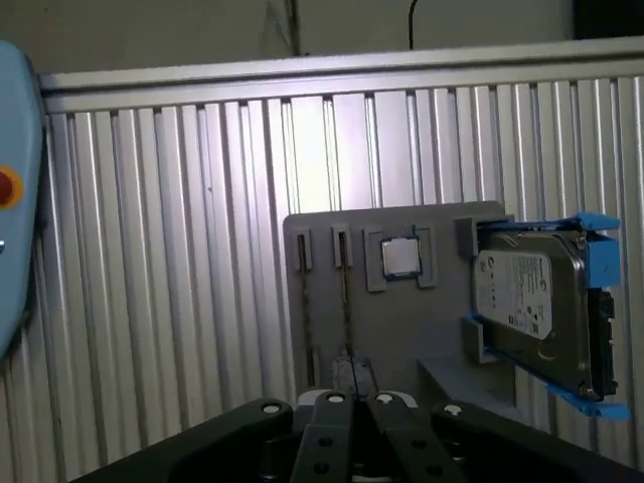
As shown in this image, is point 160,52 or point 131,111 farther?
point 160,52

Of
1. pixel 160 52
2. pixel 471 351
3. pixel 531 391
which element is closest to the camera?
pixel 471 351

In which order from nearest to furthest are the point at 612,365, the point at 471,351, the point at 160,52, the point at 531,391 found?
the point at 612,365, the point at 471,351, the point at 531,391, the point at 160,52

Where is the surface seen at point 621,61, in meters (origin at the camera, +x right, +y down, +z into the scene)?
(0.286, -0.177, 0.377)

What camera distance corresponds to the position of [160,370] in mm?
374

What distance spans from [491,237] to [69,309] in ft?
1.26

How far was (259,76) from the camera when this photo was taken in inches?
14.45

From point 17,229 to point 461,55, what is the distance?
0.42 m

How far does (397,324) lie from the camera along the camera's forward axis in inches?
14.54

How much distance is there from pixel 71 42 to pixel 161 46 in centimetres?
26.1

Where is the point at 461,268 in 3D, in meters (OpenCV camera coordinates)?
(0.129, 0.020, 0.370)

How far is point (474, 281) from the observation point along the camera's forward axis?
36.2 centimetres

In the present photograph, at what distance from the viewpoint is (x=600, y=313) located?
8.89 inches

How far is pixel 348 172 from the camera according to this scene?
373mm

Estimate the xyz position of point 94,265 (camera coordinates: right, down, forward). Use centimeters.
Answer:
(-21.3, 1.8, 36.8)

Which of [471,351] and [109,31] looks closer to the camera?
[471,351]

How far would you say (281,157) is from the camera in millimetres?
371

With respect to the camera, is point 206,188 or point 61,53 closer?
point 206,188

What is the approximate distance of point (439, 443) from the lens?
0.285 feet

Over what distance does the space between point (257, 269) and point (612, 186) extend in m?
0.35

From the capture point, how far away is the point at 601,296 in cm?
22.6

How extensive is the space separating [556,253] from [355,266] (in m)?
0.17

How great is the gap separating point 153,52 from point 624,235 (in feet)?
3.93
